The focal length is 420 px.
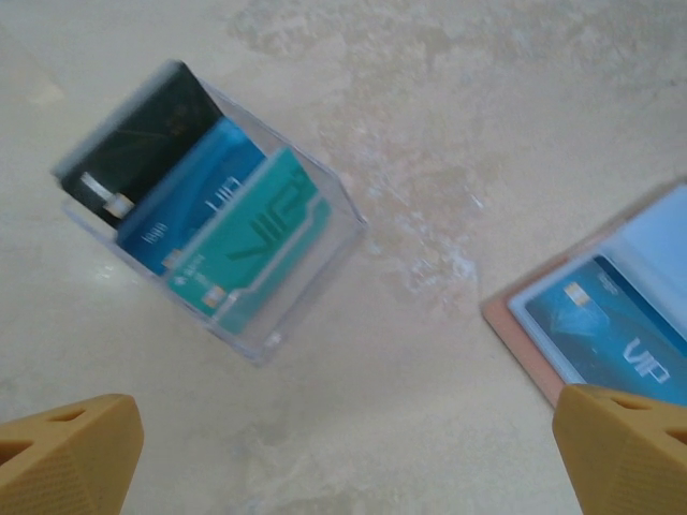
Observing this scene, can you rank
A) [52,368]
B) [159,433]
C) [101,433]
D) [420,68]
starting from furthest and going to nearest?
[420,68] → [52,368] → [159,433] → [101,433]

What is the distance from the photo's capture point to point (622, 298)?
0.216 m

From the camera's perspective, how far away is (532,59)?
0.967ft

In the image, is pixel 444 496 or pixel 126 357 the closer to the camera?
pixel 444 496

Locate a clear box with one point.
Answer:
[341,223]

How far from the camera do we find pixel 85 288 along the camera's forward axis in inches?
10.46

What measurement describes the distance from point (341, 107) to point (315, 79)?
35 millimetres

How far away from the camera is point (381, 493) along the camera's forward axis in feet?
0.669

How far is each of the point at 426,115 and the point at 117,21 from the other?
0.939ft

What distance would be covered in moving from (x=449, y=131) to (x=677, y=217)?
5.54 inches

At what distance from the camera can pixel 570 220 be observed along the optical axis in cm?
24.6

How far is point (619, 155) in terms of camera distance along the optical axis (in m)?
0.259

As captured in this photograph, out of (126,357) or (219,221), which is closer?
(219,221)

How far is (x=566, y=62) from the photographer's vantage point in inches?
11.42

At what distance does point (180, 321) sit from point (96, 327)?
5.5 cm

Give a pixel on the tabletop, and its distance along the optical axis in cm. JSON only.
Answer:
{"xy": [451, 129], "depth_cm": 28.0}

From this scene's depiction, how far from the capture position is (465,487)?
201 millimetres

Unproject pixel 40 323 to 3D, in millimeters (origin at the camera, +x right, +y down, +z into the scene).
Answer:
(-187, 43, 259)

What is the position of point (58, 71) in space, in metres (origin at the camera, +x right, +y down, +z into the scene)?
(-0.235, -0.154, 0.346)
